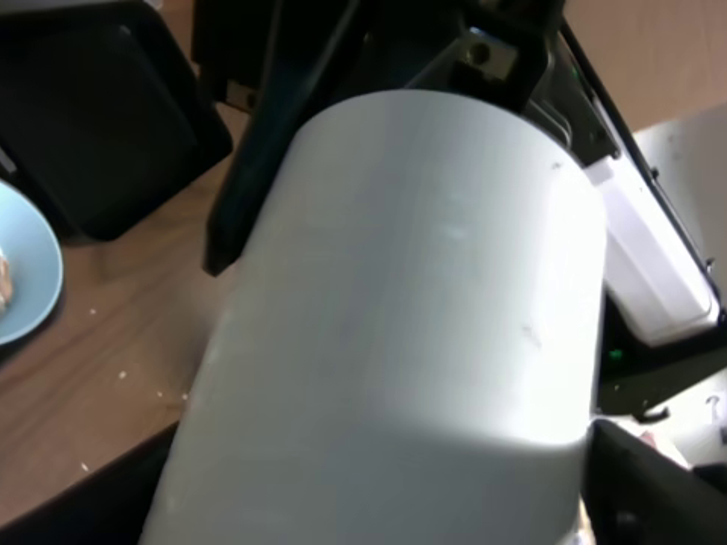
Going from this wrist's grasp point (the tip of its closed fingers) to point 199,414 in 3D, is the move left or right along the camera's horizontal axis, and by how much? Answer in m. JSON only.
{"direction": "left", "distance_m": 0.027}

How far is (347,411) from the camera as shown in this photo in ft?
0.188

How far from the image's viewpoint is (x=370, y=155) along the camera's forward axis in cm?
7.3

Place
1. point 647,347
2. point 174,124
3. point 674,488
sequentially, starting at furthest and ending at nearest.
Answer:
point 174,124 → point 647,347 → point 674,488

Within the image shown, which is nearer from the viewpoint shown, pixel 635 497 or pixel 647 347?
pixel 635 497

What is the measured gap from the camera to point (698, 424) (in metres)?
3.007

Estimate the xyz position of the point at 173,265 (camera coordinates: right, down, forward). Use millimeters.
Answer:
(-203, -7, 538)

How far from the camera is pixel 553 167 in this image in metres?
0.077

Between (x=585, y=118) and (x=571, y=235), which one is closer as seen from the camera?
(x=571, y=235)

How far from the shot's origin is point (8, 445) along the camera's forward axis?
0.356m

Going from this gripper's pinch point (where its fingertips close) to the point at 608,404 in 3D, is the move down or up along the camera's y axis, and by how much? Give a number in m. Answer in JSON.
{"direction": "down", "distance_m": 0.072}

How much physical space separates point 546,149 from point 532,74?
7.4 cm

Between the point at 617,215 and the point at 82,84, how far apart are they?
0.497 metres

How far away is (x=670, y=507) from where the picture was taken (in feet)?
0.206

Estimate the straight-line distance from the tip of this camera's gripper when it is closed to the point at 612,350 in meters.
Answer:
0.316

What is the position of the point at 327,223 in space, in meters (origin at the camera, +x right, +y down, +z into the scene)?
(-0.005, -0.007, 0.070)

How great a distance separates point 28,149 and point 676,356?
53.0 cm

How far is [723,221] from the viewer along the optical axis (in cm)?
272.7

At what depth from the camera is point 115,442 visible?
426mm

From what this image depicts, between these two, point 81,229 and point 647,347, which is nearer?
point 647,347

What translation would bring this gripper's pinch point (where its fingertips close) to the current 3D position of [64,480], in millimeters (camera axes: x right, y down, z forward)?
(-231, 124, 286)

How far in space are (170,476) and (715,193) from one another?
11.053 ft

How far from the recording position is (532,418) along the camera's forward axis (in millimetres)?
63

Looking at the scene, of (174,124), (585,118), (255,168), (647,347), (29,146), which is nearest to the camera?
(255,168)

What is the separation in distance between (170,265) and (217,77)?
407 millimetres

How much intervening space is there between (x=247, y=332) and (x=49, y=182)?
0.449 m

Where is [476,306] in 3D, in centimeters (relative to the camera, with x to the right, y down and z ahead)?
(1.5, 0.4, 6.4)
